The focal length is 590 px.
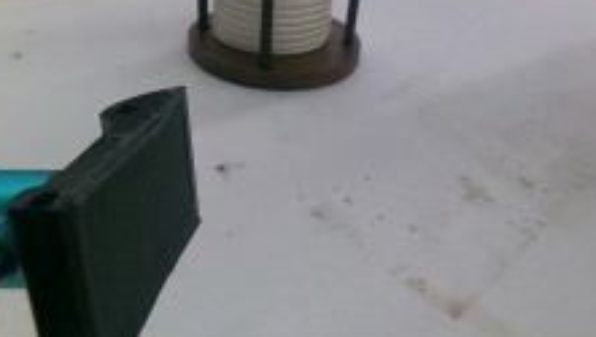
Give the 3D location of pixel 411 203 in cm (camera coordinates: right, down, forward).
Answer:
(5.1, 1.5, 26.0)

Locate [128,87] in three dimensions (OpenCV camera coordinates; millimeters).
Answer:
(-90, -44, 323)

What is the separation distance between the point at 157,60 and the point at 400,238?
7.57 inches

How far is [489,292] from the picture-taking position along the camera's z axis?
0.219 m

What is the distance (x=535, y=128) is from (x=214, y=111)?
0.181 meters

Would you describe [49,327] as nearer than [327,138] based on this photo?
Yes

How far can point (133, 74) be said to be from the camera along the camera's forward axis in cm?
33.7

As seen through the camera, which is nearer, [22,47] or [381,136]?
[381,136]

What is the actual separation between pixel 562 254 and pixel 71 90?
0.828ft

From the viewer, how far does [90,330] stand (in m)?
0.068

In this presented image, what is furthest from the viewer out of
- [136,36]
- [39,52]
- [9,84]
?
[136,36]

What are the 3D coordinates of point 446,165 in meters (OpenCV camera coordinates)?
(0.074, -0.001, 0.286)

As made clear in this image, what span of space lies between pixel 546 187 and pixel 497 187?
0.086ft

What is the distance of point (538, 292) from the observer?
0.220 m

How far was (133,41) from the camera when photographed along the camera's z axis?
37.1cm

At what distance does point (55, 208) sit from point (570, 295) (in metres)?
0.208

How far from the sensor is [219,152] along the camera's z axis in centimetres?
28.1

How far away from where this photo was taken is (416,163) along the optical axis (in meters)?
0.287

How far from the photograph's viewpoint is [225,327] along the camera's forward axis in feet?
0.654

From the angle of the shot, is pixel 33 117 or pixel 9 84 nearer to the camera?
pixel 33 117

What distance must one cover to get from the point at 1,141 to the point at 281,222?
0.132 metres

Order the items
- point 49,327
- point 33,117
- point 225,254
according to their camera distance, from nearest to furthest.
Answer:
point 49,327
point 225,254
point 33,117

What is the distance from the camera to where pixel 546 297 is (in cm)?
21.9
